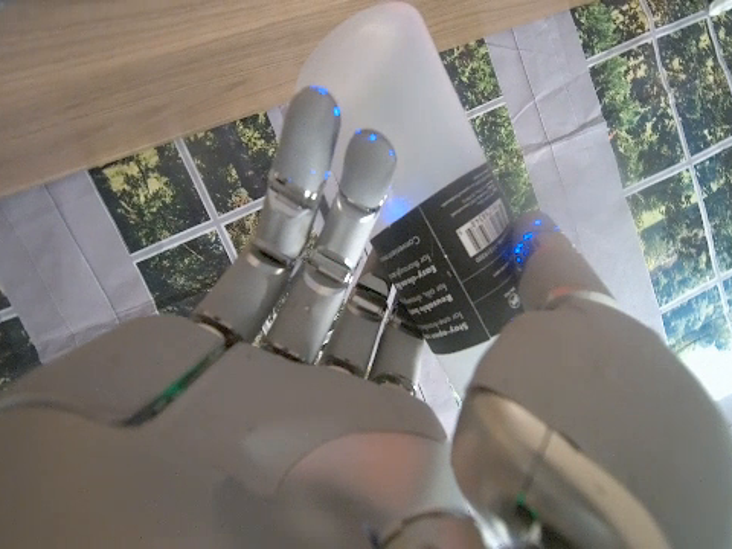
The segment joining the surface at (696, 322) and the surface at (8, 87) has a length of 91.0 cm.
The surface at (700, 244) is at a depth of 55.2 cm.
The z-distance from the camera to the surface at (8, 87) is 27.5 cm.
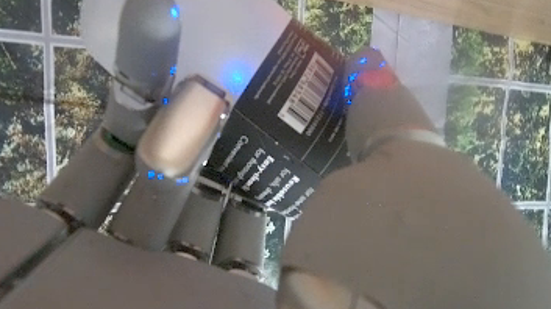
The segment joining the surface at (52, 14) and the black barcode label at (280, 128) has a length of 42.9 cm.
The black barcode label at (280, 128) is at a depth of 11.5 cm.
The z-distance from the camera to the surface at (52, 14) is 40.9 cm.
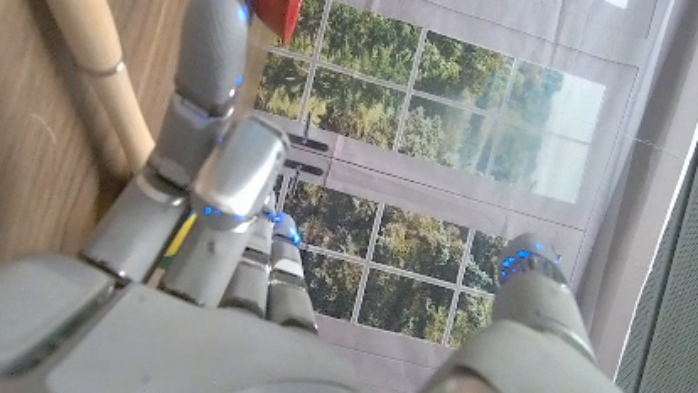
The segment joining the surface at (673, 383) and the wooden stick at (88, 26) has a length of 181.4 cm.
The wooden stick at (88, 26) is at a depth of 11.9 cm.
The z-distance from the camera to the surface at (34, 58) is 11.6 cm.
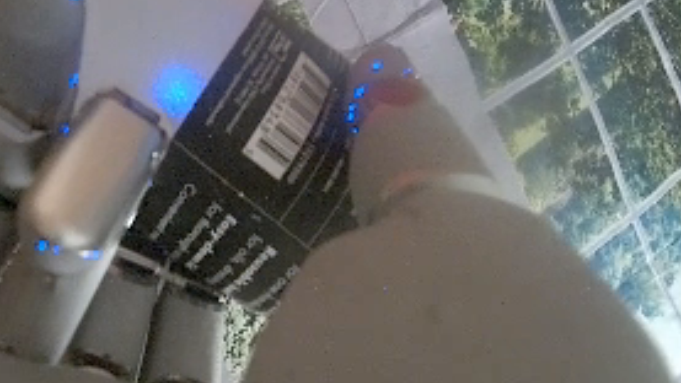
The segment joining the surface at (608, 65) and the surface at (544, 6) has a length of 10.7 cm.
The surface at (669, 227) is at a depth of 80.4 cm.
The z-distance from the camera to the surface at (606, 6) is 77.1 cm.
